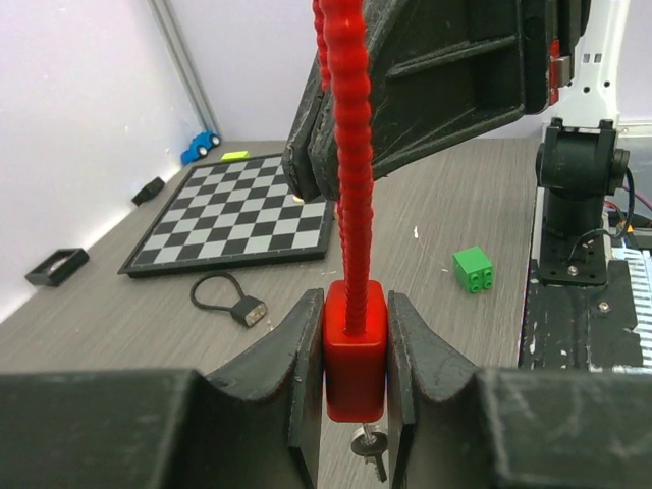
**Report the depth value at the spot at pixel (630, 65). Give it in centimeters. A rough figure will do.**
65

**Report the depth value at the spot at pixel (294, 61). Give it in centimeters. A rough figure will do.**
88

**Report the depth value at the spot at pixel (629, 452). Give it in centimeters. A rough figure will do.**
3

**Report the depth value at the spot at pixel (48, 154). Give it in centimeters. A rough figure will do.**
75

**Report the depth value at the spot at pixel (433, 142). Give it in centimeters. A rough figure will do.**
13

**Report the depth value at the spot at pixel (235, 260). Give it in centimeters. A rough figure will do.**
63

